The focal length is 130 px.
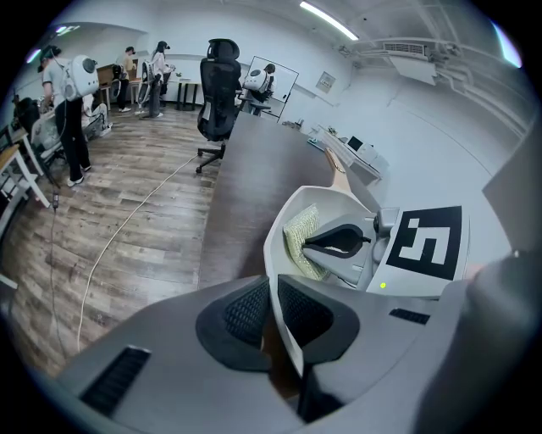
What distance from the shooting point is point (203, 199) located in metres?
1.130

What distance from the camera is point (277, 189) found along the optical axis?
0.322 m

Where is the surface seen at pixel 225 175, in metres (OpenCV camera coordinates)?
(-0.108, -0.090, 0.281)

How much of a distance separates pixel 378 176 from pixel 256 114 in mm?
2490

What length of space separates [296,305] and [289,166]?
1.389 ft

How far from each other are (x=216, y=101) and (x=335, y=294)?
4.496 ft

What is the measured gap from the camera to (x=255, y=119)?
72.2 centimetres

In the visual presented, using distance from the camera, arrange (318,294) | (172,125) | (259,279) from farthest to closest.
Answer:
(172,125), (259,279), (318,294)

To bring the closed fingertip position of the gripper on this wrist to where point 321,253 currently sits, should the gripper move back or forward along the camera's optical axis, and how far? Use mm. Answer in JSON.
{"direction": "forward", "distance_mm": 54}

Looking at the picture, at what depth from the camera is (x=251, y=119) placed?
685 mm

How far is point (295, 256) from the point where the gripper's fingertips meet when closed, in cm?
8.8

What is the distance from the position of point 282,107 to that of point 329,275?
466.6 cm

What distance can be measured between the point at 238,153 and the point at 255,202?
0.665 feet

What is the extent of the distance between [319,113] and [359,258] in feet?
17.147

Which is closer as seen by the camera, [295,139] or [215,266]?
[215,266]

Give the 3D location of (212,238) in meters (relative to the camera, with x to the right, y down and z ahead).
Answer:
(-0.090, 0.037, 0.184)

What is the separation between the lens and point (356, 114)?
2.709 metres

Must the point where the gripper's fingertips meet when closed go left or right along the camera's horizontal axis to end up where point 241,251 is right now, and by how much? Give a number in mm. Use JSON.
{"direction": "left", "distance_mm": 55}

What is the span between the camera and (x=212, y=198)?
0.229m

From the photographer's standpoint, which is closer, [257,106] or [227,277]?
[227,277]

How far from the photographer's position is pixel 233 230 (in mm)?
207

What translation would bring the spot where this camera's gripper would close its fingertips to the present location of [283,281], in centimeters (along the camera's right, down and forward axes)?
(0.1, 0.2, -1.2)

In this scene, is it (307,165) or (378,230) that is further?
(307,165)

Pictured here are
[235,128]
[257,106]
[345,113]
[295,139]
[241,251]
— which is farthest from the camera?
[345,113]

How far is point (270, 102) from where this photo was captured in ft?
10.337

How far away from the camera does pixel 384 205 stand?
200.7cm

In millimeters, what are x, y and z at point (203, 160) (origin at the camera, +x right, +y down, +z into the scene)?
(-881, -696, 1469)
